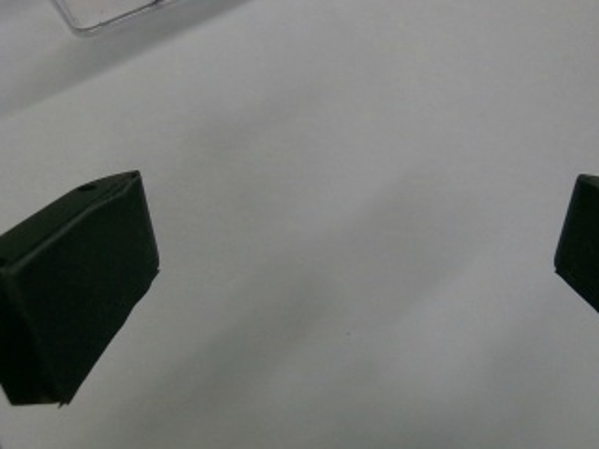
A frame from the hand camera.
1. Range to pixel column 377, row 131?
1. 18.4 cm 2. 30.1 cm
1
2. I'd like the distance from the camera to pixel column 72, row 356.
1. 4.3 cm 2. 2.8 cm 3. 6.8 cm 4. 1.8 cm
3
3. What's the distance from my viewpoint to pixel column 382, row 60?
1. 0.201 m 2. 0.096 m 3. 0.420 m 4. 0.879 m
1
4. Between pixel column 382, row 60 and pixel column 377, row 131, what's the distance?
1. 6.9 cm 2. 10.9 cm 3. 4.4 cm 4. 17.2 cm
3
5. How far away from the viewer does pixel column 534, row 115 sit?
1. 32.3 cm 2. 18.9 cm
2
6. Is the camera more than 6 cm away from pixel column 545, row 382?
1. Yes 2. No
1
